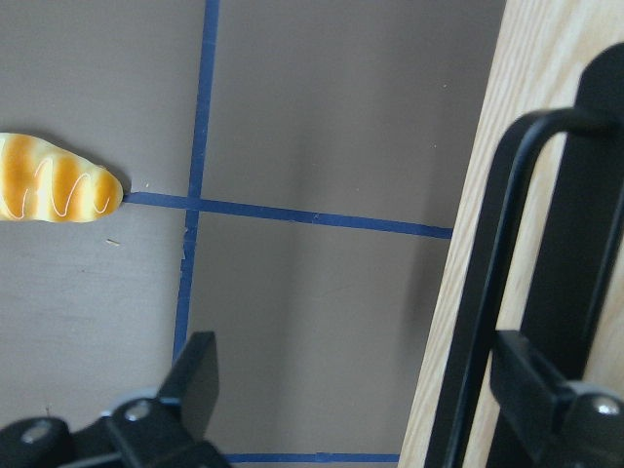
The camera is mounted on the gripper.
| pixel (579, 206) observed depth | 0.140m |
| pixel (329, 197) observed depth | 0.378m |
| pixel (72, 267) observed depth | 0.356m |
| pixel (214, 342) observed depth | 0.139m |
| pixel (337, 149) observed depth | 0.368m |
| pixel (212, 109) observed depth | 0.344m |
